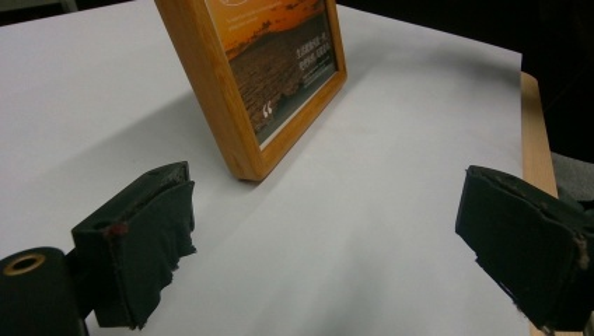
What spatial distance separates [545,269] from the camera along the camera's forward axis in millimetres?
62

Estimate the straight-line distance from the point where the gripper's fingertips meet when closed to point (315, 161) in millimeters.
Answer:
102

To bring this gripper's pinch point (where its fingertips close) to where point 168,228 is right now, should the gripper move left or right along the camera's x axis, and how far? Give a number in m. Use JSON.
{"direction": "left", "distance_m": 0.043}

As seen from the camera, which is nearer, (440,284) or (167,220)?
(167,220)

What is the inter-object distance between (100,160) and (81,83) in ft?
0.355

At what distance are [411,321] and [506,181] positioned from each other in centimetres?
9.2

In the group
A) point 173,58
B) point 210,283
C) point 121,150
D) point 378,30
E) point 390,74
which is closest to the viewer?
point 210,283

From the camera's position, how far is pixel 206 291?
138 mm

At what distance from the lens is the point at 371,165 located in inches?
8.61

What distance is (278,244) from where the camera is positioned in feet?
0.528

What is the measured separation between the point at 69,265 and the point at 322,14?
25.2 cm

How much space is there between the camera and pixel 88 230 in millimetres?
59

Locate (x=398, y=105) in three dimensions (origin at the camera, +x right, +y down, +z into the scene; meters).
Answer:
(0.096, -0.060, 0.289)

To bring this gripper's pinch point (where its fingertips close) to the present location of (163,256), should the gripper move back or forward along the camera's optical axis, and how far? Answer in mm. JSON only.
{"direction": "back", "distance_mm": 37}

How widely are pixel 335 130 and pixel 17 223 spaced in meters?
0.204

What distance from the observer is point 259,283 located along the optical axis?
144 mm

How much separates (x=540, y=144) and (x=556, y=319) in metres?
0.308

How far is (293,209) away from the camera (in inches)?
7.09

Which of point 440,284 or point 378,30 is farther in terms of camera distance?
point 378,30

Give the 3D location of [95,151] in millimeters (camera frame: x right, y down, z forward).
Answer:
(-130, -11, 196)

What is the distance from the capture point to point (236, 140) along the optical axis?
167 mm

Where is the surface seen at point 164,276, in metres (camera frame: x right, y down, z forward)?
(-0.034, 0.028, 0.077)

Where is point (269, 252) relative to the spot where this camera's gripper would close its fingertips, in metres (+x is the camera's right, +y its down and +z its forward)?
(-0.024, 0.036, 0.043)

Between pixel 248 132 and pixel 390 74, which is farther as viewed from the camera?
pixel 390 74

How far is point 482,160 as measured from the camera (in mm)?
240

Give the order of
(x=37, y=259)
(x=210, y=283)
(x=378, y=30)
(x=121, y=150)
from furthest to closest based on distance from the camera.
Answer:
(x=378, y=30) > (x=121, y=150) > (x=210, y=283) > (x=37, y=259)

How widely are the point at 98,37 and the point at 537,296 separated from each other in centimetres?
40.9
